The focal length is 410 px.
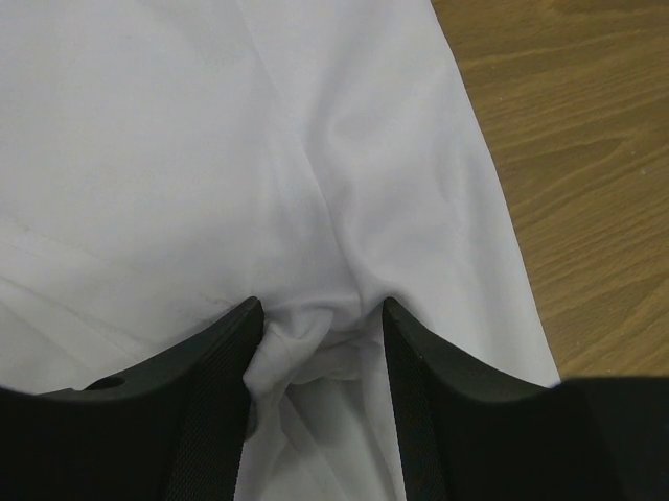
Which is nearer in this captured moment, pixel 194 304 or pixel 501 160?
pixel 194 304

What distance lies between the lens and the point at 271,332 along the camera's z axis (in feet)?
0.482

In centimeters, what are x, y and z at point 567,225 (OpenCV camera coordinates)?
(10.9, -1.4, 19.3)

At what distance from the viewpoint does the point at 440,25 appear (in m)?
0.181

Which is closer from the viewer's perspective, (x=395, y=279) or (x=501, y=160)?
(x=395, y=279)

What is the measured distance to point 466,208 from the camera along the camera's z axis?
173mm

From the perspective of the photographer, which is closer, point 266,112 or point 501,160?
point 266,112

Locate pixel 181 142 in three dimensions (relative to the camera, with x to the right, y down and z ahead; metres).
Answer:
(-0.056, -0.041, 0.146)

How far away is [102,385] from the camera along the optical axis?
2.85 inches

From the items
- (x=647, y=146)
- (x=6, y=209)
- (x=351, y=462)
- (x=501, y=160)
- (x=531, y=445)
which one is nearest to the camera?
(x=531, y=445)

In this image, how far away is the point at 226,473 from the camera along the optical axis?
100 millimetres

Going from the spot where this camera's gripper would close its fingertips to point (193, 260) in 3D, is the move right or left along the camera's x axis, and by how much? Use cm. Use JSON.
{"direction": "left", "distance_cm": 4.4}

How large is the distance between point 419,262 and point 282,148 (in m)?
0.069

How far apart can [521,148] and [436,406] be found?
15.9 centimetres

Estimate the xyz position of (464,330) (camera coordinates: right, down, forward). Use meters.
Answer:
(0.053, 0.031, 0.168)

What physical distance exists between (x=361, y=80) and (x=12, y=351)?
0.157m

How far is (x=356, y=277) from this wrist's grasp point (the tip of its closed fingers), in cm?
1.8

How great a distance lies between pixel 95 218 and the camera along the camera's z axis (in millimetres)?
138

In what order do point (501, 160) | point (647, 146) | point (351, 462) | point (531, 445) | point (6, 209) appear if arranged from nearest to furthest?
point (531, 445) < point (6, 209) < point (351, 462) < point (501, 160) < point (647, 146)

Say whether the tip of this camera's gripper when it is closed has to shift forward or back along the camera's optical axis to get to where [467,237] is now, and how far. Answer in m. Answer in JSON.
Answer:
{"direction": "forward", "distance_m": 0.023}

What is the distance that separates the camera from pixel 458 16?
18.3cm

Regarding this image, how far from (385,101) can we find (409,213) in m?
0.046

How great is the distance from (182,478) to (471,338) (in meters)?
0.128

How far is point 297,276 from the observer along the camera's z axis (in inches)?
5.90

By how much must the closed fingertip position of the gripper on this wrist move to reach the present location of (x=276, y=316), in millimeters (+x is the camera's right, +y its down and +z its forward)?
(-16, 4, 0)

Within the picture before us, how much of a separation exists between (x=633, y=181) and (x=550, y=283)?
74mm

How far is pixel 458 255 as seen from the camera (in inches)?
6.72
